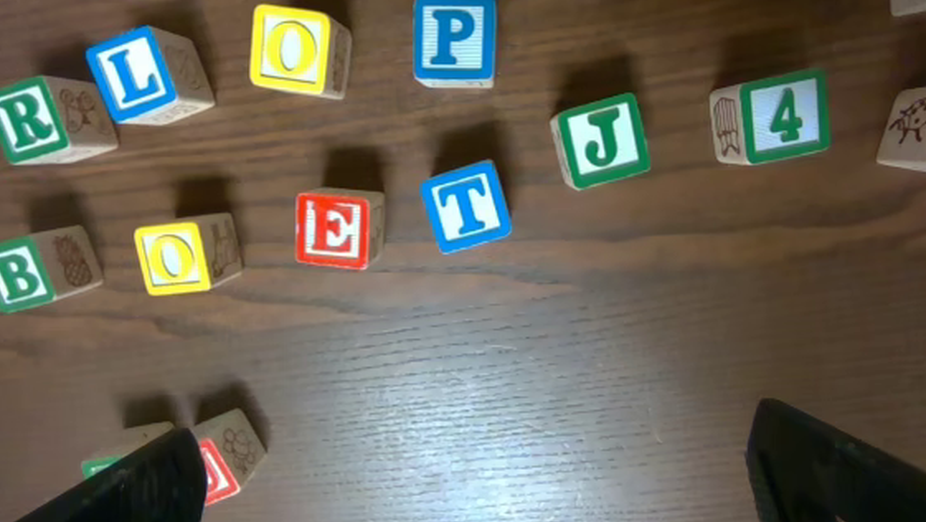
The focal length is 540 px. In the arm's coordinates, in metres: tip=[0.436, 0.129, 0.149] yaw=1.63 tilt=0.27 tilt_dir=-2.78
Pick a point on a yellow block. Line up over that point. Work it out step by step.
Yellow block: pixel (291, 30)
Where the gripper would land: (489, 287)
Offset right in the image ~ -0.075 m
Offset up in the image ~ 0.105 m
Image right, in the arm's axes = (cos(yaw), sin(yaw)) = (cos(1.63), sin(1.63)) = (-0.059, 0.998)
Image up, in the arm's axes = (-sin(yaw), cos(yaw)) = (-0.998, -0.059)
Move = offset right * image right + offset up * image up = -0.075 * (-0.059, 0.998) + 0.105 * (-0.998, -0.059) = (-0.100, -0.081) m
Target = tip + move = (0.436, 0.129) + (-0.100, -0.081) = (0.336, 0.048) m
Length of the move = sqrt((-0.100)**2 + (-0.081)**2) = 0.129 m
Lined up already (within 0.02 m)? 0.129 >= 0.02, so no
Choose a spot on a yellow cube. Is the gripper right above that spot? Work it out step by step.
Yellow cube: pixel (188, 251)
Where the gripper would land: (489, 287)
Offset right in the image ~ -0.125 m
Offset up in the image ~ 0.018 m
Image right, in the arm's axes = (cos(yaw), sin(yaw)) = (cos(1.63), sin(1.63)) = (-0.059, 0.998)
Image up, in the arm's axes = (-sin(yaw), cos(yaw)) = (-0.998, -0.059)
Move = offset right * image right + offset up * image up = -0.125 * (-0.059, 0.998) + 0.018 * (-0.998, -0.059) = (-0.011, -0.126) m
Target = tip + move = (0.436, 0.129) + (-0.011, -0.126) = (0.425, 0.003) m
Length of the move = sqrt((-0.011)**2 + (-0.126)**2) = 0.126 m
Lined up (within 0.02 m)? 0.126 >= 0.02, so no
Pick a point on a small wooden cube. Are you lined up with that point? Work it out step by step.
Small wooden cube: pixel (38, 268)
Where the gripper would land: (489, 287)
Offset right in the image ~ -0.195 m
Offset up in the image ~ 0.010 m
Image right, in the arm's axes = (cos(yaw), sin(yaw)) = (cos(1.63), sin(1.63)) = (-0.059, 0.998)
Image up, in the arm's axes = (-sin(yaw), cos(yaw)) = (-0.998, -0.059)
Move = offset right * image right + offset up * image up = -0.195 * (-0.059, 0.998) + 0.010 * (-0.998, -0.059) = (0.002, -0.195) m
Target = tip + move = (0.436, 0.129) + (0.002, -0.195) = (0.438, -0.066) m
Length of the move = sqrt(0.002**2 + (-0.195)**2) = 0.195 m
Lined up (within 0.02 m)? 0.195 >= 0.02, so no
